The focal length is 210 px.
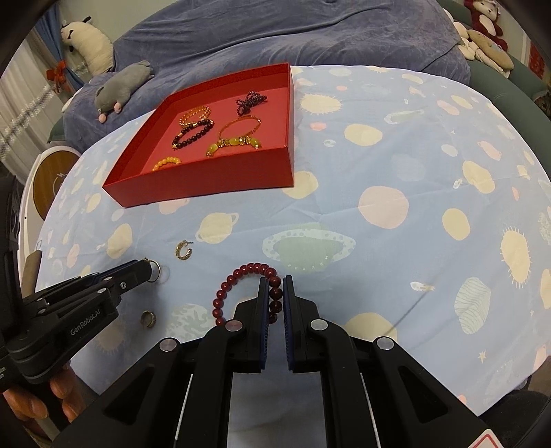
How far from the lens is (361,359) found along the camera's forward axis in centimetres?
6.4

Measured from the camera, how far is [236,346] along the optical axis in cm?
7.1

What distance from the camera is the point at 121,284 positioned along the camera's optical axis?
12.6 centimetres

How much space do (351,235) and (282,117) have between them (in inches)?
7.59

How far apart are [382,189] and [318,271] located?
0.098 metres

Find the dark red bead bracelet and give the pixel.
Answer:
(240, 275)

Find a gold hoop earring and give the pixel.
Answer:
(183, 250)

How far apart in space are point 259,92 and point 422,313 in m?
0.385

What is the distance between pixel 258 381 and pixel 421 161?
0.846ft

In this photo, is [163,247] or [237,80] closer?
[163,247]

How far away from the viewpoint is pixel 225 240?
18.7cm

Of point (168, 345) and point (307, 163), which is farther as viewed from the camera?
point (307, 163)

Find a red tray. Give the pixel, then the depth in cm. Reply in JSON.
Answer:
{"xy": [206, 181], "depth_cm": 19.7}

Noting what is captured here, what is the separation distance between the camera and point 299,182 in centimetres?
20.1

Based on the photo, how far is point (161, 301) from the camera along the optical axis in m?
0.170

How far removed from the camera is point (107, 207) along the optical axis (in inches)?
10.30

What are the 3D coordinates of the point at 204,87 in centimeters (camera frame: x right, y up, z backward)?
(-13.1, 26.3, -30.9)

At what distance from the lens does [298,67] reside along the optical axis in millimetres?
333

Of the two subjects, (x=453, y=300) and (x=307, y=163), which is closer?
(x=453, y=300)

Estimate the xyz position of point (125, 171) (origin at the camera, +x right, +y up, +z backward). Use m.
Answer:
(-0.219, 0.087, -0.243)
